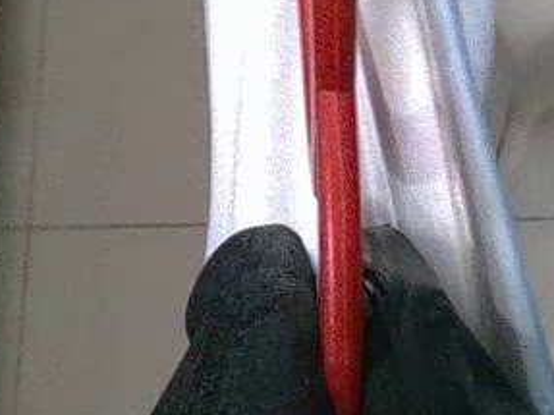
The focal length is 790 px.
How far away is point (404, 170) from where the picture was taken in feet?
0.362

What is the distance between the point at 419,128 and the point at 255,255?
0.121ft

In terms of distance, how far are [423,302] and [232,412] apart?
0.071 ft

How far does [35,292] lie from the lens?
3.450ft

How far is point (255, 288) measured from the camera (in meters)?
0.078

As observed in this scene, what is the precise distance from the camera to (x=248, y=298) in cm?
7.7

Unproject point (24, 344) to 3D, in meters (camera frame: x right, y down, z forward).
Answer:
(-0.342, 0.187, 1.048)

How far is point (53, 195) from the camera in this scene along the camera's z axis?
105.7cm

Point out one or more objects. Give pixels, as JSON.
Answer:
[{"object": "red hanger", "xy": [325, 31]}]

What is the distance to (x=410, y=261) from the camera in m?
0.083

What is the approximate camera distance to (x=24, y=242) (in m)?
1.070

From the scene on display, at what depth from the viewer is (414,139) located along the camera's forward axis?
0.364 ft

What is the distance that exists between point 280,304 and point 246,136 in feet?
0.130

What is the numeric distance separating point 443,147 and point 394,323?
0.046m

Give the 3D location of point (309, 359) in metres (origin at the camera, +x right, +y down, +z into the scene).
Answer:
(0.003, 0.013, 0.068)
